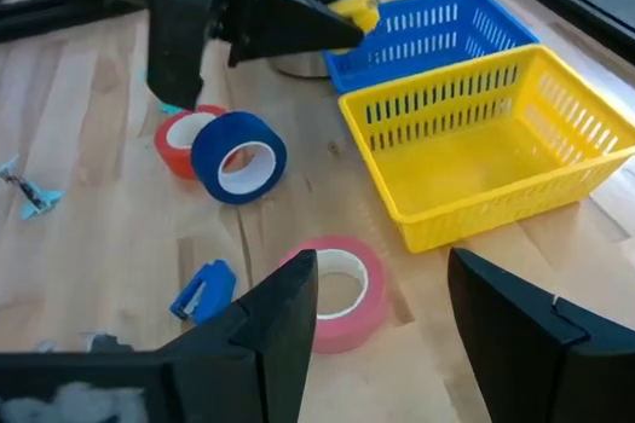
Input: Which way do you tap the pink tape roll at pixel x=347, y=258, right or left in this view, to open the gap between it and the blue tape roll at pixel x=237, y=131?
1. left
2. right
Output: 2.
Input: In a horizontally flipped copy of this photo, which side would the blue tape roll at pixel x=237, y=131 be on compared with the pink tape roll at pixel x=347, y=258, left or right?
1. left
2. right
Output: 2.
